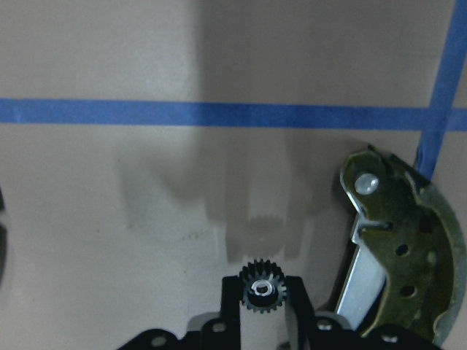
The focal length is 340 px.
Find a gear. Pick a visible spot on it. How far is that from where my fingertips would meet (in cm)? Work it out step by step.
Where the fingertips would meet: at (261, 297), depth ≈ 16.0 cm
Gear: at (265, 289), depth ≈ 15.2 cm
Ahead = object depth - fingertip depth = 15.2 - 16.0 = -0.8 cm
Right of the fingertips ≈ 0.1 cm
Down from the fingertips ≈ -0.6 cm
Straight-line distance = √(ahead² + right² + down²) = √((-0.8)² + 0.1² + (-0.6)²) = 1.0 cm
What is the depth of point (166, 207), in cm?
15.4
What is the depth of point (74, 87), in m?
0.13
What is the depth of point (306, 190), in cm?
15.4
